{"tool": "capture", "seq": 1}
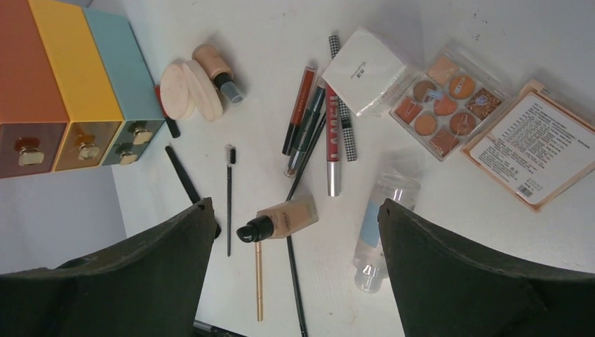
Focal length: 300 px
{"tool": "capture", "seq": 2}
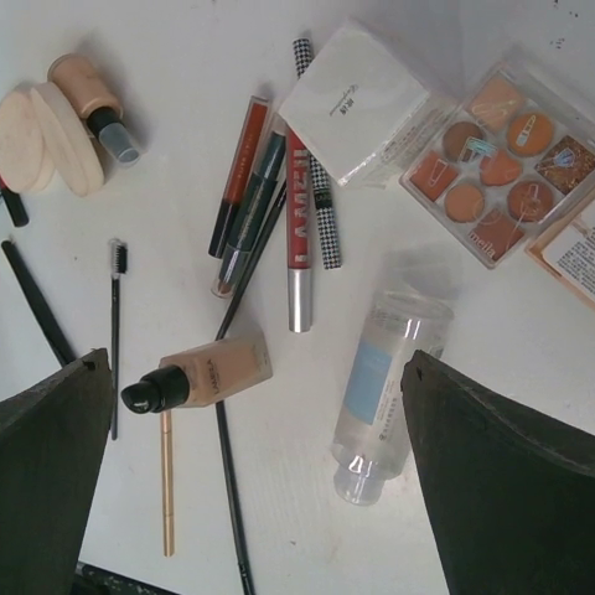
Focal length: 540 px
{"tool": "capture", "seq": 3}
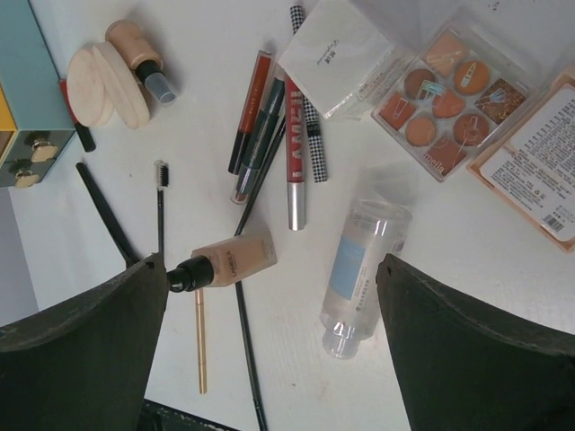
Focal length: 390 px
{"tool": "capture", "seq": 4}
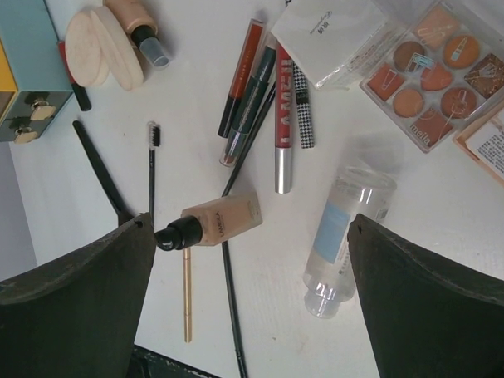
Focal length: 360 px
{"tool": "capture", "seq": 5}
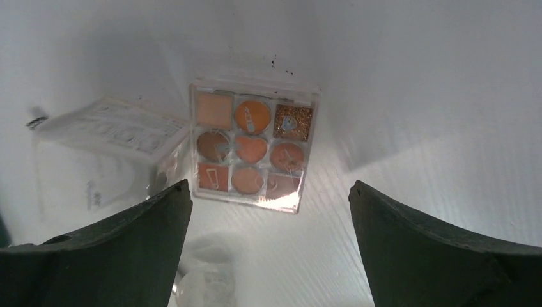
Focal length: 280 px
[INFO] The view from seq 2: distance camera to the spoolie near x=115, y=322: 17.5 inches
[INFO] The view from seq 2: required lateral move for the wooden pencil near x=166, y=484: Left
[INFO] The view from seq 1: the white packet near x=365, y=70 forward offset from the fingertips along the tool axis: 5.4 inches
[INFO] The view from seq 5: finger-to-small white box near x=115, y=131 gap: 3.1 inches
